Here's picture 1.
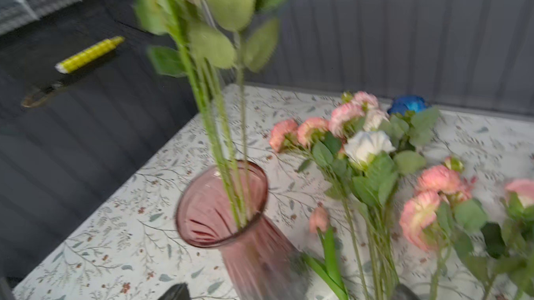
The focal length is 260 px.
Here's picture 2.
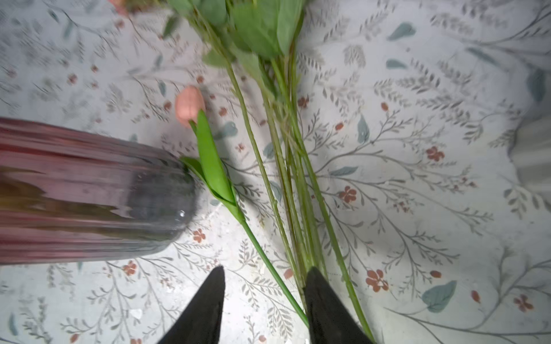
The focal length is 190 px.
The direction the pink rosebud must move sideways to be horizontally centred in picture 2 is right.
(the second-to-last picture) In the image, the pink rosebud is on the right.
